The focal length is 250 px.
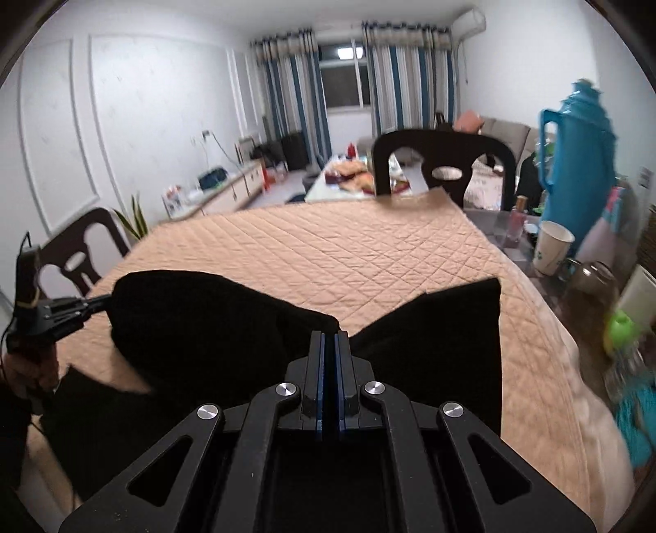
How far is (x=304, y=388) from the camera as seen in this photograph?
0.080 meters

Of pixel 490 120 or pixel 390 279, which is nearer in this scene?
pixel 390 279

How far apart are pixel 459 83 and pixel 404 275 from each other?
4.236 m

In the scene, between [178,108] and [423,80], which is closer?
[178,108]

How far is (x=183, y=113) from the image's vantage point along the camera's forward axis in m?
1.777

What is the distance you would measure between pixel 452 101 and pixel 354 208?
12.931 feet

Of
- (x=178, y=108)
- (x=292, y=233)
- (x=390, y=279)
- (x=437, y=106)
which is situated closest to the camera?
(x=390, y=279)

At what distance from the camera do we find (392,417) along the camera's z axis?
0.062 m

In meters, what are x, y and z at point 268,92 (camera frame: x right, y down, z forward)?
(-0.930, -2.981, 3.244)

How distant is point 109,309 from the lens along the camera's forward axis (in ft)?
0.782

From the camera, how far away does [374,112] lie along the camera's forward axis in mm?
3283

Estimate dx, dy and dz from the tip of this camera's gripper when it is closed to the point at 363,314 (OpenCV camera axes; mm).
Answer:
(46, 12, 183)

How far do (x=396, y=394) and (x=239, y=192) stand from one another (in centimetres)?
262.9

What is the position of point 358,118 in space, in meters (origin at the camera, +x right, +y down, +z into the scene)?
(0.502, -2.469, 3.403)

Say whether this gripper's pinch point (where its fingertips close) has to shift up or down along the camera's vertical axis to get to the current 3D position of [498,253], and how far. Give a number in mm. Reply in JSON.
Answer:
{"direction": "up", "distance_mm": 72}

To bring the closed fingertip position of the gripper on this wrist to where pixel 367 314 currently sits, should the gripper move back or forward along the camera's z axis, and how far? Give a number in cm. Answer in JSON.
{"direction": "forward", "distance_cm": 18.3}

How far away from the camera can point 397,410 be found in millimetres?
64

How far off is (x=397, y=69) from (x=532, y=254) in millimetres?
3987

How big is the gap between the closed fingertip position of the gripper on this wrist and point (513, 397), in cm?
21.8

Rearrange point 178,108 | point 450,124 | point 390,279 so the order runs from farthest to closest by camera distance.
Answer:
point 450,124 → point 178,108 → point 390,279

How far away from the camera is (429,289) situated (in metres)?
0.331

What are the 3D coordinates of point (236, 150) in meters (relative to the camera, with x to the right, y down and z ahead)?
(-1.164, -1.629, 2.857)

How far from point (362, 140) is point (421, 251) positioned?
12.177 feet

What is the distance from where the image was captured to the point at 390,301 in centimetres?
32.4

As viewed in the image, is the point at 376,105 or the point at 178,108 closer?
the point at 178,108

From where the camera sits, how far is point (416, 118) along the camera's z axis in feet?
10.469

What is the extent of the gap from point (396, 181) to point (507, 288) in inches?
53.84
